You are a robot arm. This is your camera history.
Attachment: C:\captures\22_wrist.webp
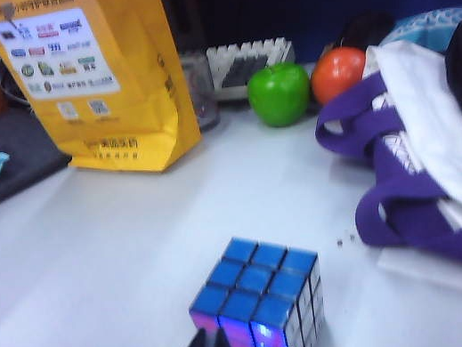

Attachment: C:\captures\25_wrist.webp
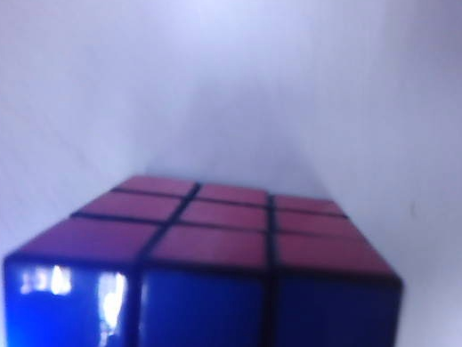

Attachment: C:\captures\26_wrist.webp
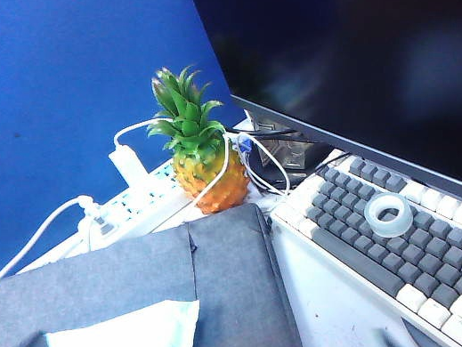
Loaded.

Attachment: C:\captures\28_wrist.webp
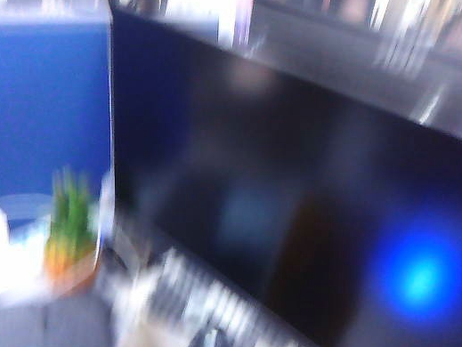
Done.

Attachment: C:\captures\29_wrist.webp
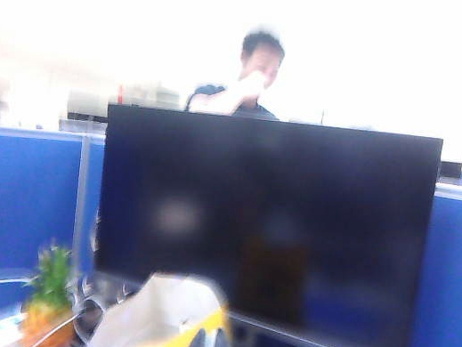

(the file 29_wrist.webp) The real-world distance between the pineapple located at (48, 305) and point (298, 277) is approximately 502 mm.
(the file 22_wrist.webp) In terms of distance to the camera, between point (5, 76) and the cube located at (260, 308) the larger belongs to point (5, 76).
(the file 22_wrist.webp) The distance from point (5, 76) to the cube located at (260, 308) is 719 mm.
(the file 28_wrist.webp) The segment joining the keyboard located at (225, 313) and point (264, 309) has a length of 212 mm.
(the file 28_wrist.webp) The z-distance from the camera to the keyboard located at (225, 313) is 754 mm.
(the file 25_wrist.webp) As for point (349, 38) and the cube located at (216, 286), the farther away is point (349, 38).
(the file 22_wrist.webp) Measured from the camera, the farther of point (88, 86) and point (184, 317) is point (88, 86).
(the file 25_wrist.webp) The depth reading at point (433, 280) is 115 mm.
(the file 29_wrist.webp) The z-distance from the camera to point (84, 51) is 2744 mm.
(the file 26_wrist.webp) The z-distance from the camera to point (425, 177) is 311 mm.
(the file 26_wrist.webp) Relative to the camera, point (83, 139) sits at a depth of 649 mm.
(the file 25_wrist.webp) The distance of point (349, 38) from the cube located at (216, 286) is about 78 mm.
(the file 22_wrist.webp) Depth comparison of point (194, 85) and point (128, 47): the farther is point (194, 85).
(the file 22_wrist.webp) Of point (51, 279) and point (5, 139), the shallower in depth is point (51, 279).
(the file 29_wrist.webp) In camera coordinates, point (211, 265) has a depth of 737 mm.
